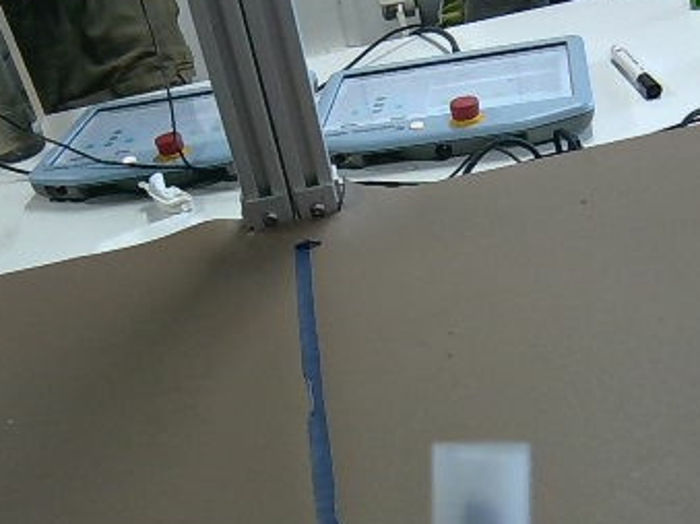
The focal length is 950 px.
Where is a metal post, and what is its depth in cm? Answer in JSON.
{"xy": [246, 38], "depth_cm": 58.2}
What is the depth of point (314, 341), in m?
0.542
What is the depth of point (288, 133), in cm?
61.9
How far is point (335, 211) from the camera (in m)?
0.660
